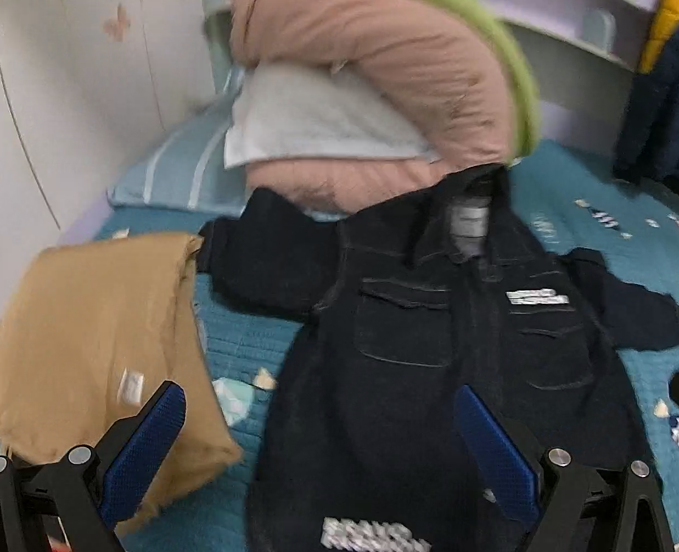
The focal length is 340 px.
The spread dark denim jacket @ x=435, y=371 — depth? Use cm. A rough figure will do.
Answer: 37cm
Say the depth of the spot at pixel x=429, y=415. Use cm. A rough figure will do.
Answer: 33cm
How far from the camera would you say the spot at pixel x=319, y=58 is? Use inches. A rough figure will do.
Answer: 18in
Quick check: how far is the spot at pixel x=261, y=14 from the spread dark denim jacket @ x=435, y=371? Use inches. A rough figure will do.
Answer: 23in
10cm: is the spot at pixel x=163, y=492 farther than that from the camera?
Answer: Yes
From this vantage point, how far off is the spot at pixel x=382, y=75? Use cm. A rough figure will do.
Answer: 44cm
